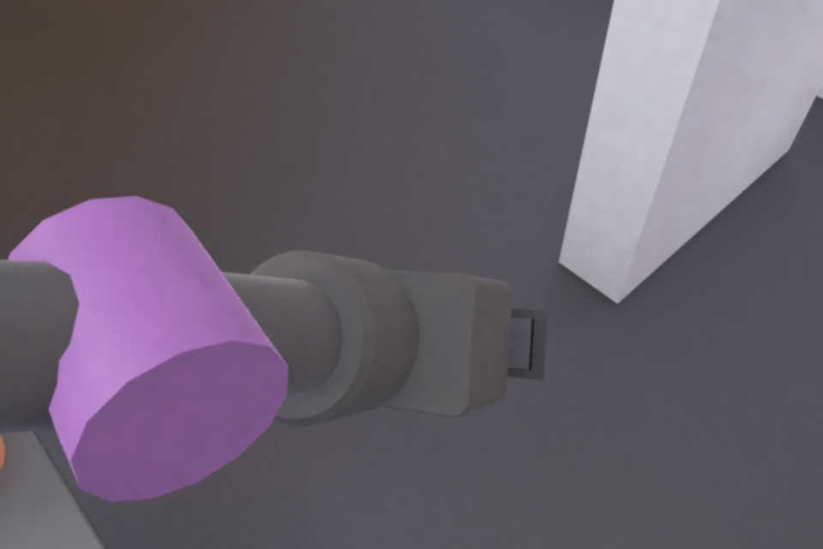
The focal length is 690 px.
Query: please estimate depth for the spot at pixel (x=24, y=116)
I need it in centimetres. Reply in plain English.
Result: About 207 cm from the camera.
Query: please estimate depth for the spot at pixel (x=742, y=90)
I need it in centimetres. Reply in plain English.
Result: About 132 cm from the camera.
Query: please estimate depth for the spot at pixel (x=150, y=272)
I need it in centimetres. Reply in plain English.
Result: About 17 cm from the camera.
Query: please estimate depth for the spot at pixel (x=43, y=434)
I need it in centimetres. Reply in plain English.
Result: About 140 cm from the camera.
